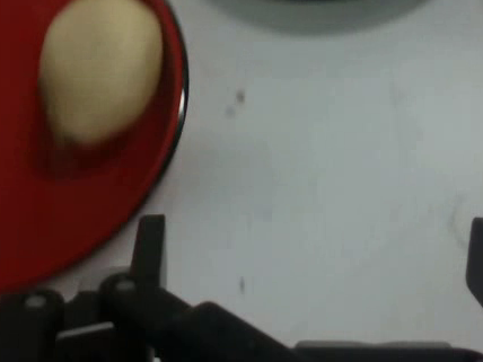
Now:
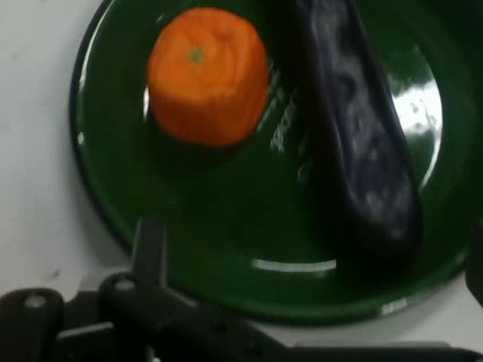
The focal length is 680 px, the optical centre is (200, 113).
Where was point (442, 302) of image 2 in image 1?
[405, 13]
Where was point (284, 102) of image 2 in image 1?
out of view
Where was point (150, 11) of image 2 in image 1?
out of view
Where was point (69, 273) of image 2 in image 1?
out of view
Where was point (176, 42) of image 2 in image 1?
out of view
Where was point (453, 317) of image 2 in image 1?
[409, 22]
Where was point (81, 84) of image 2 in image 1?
out of view
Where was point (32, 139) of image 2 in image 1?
out of view
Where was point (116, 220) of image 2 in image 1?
out of view
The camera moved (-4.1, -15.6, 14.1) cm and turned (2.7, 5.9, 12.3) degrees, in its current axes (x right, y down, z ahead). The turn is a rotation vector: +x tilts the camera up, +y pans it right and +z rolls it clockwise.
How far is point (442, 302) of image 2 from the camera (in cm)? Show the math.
In image 1: (405, 13)
Lens distortion: small
With the camera's turn undone = (405, 13) rotated by (-2.7, -5.9, -12.3) degrees = (308, 15)
Disparity in y = 15 - 302 = -287 px
Pixels from centre = 15 - 113 = -98 px
Depth = (focal length * move down - pixels from centre * move ahead) / disparity = (680 * (-15.6) - (-98) * 14.1) / (-287) = (-10608 - (-1381.8)) / (-287) = -9226.2 / (-287) = 32.1 cm
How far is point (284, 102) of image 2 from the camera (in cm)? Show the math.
In image 1: out of view, so can't triangulate
Depth by eye: about 37.4 cm
